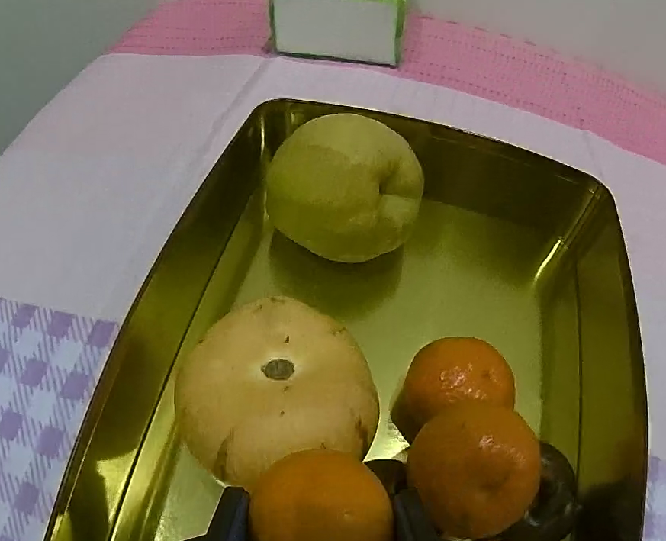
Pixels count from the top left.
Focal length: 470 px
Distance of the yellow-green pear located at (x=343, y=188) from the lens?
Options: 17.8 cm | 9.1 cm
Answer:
17.8 cm
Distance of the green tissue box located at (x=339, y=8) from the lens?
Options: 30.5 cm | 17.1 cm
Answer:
30.5 cm
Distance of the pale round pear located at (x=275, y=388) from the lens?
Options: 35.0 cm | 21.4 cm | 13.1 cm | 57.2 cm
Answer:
13.1 cm
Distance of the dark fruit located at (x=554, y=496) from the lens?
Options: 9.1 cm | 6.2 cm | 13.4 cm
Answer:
13.4 cm
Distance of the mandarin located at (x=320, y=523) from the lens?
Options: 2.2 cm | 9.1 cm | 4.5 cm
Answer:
9.1 cm
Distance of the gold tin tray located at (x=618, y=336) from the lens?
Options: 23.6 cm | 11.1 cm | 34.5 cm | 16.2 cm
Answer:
16.2 cm
